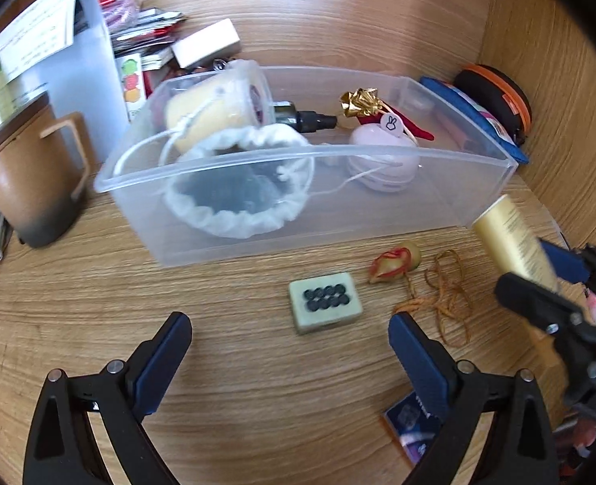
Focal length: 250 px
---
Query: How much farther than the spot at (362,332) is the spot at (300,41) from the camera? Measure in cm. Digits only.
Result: 13.8
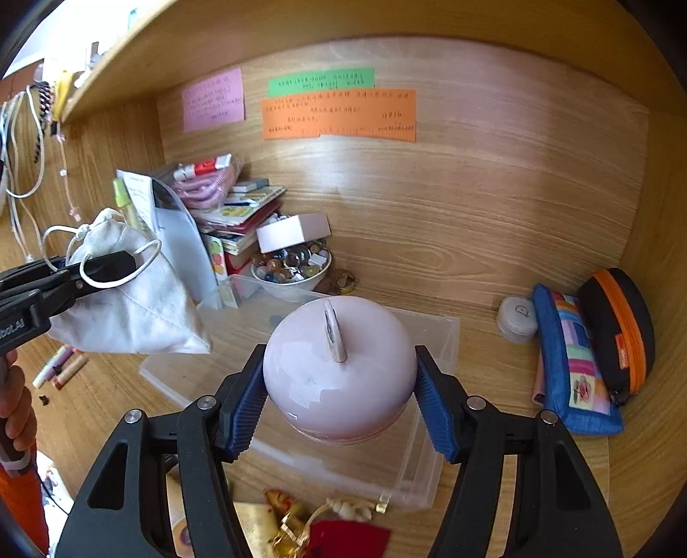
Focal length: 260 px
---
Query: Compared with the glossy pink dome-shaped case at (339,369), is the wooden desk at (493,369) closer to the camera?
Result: No
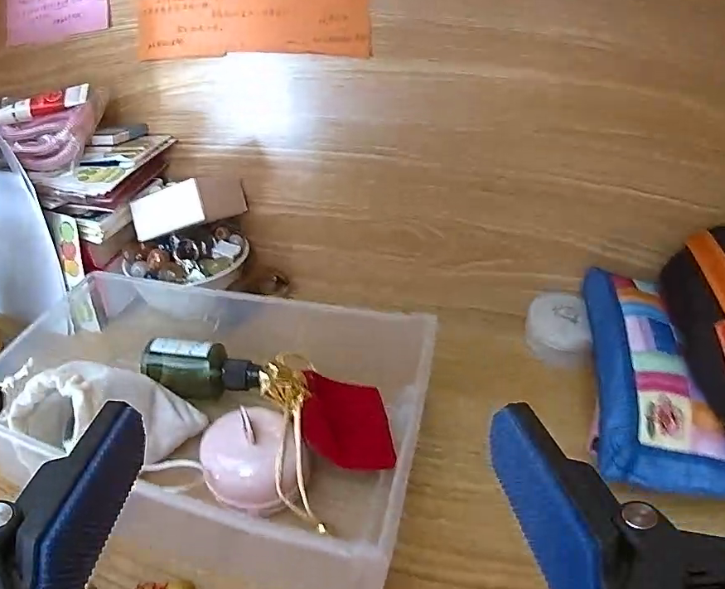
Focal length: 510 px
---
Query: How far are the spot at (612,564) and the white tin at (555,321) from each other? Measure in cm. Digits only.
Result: 34.5
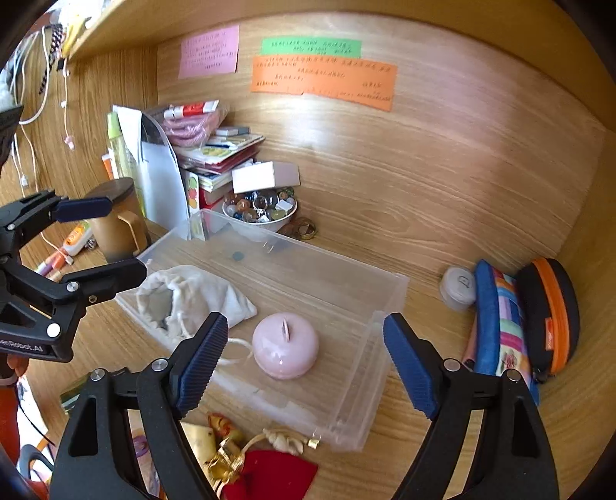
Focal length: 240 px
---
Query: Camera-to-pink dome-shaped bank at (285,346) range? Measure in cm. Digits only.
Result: 19.2
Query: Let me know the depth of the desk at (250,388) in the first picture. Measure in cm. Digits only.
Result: 10.5
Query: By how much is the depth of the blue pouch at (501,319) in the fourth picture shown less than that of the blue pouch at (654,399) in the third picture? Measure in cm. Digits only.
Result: 7.1
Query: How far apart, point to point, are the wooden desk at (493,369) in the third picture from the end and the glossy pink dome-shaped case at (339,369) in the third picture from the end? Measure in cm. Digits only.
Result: 26.1
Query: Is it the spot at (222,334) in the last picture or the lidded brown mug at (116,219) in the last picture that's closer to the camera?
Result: spot at (222,334) in the last picture
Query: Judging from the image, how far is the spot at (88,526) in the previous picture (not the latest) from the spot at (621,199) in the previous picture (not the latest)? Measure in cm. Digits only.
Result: 40.2
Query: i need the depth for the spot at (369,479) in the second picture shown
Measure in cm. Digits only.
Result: 18.1
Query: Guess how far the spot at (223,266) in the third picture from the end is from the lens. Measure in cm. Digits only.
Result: 32.6
